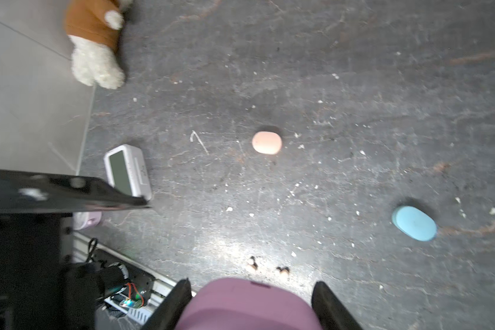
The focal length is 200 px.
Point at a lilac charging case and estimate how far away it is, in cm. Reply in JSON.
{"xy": [250, 318], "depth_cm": 7.0}
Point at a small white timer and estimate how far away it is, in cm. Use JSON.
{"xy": [127, 171], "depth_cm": 46.6}
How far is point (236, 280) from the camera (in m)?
0.083
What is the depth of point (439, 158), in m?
0.337
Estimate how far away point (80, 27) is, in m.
0.480
